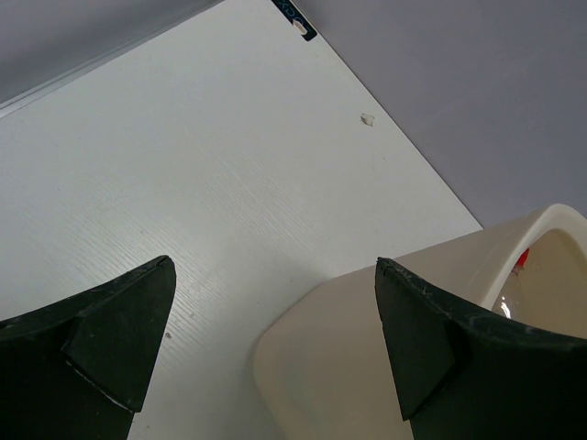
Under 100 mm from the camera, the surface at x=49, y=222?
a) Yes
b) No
b
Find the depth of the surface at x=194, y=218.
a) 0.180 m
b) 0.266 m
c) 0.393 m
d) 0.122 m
c
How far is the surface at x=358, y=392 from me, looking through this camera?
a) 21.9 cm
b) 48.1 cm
a
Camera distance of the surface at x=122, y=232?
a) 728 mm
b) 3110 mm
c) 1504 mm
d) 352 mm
d
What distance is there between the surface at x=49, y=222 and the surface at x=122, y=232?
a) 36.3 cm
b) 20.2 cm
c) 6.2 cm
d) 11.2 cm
c
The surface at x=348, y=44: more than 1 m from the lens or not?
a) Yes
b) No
b
